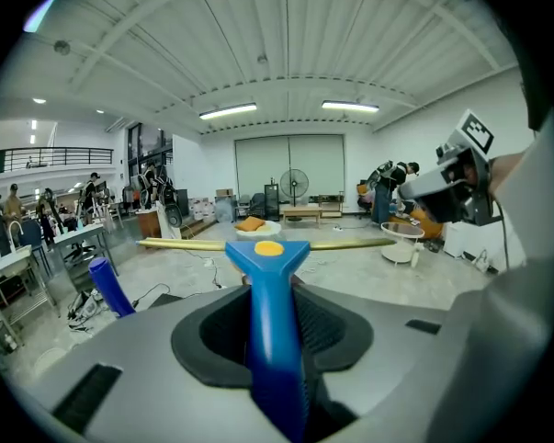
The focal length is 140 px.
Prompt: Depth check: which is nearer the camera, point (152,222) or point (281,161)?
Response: point (152,222)

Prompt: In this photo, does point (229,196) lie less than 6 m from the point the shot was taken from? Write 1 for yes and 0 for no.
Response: 1

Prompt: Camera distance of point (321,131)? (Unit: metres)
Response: roughly 3.80 m

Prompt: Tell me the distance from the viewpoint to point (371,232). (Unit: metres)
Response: roughly 2.68 m

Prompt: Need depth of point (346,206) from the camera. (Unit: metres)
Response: roughly 4.31 m

